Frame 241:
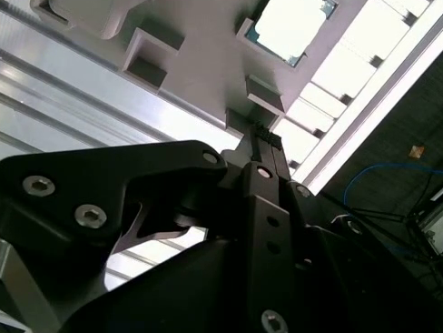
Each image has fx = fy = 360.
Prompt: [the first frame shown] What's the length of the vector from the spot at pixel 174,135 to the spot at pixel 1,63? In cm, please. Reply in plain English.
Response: Just about 15.9 cm.

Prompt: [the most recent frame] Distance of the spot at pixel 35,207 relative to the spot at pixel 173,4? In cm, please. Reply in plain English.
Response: Close to 24.3 cm.

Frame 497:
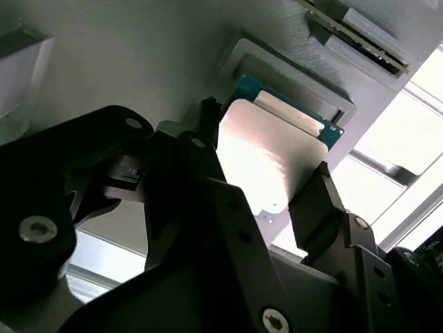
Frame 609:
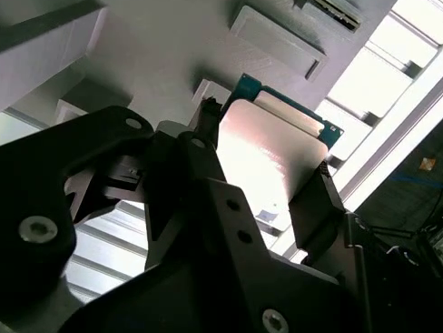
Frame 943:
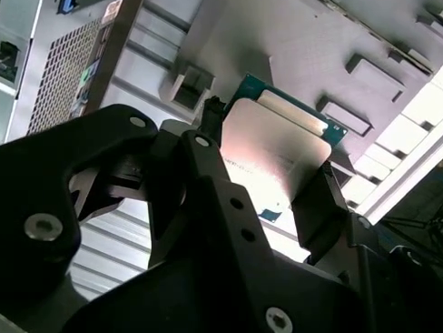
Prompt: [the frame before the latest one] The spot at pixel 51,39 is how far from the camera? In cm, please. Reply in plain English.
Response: It's 15.7 cm away.

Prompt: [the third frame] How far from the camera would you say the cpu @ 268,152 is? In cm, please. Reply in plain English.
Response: The cpu @ 268,152 sits about 14.4 cm away.

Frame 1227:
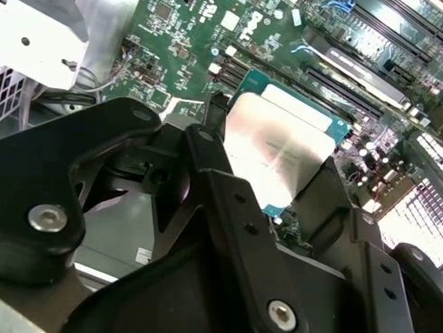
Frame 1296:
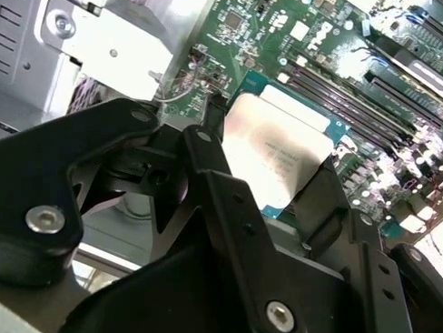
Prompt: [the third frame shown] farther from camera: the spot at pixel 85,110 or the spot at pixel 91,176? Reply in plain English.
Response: The spot at pixel 85,110 sits farther back.

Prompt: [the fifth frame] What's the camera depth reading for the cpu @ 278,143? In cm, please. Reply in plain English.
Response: The depth is 14.5 cm.

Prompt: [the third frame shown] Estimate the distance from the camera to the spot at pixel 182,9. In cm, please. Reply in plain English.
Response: Looks like 20.7 cm.

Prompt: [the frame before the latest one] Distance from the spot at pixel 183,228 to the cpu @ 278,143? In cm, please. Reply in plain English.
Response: The distance is about 6.4 cm.

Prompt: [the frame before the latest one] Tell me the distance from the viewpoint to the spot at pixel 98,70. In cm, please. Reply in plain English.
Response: Its depth is about 35.2 cm.

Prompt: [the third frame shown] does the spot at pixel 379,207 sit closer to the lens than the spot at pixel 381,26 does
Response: Nope

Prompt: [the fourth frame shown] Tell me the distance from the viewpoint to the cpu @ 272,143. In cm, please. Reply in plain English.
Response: About 15.0 cm from the camera.

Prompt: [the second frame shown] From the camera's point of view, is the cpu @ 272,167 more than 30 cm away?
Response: Nope

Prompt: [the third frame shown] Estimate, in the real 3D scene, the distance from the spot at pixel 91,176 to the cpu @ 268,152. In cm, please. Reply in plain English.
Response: I'd say 7.0 cm.

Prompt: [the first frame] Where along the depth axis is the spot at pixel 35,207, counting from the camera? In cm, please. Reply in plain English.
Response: About 7.4 cm from the camera.

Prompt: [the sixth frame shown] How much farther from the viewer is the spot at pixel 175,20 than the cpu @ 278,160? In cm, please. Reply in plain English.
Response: 17.7 cm more distance.

